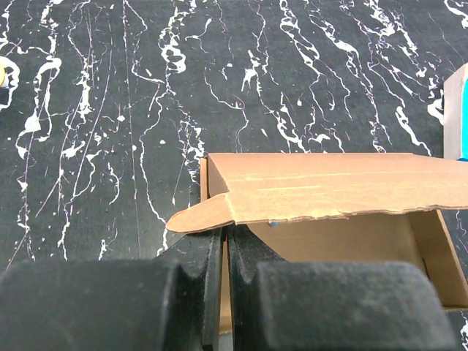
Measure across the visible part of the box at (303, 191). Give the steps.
True size ≈ 21.7 cm
Edges: (201, 163), (448, 233)
Size in pixels = sqrt((448 - 201)^2 + (233 - 163)^2) = 257 px
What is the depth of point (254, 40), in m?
0.350
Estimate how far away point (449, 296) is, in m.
0.231
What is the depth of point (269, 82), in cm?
32.4
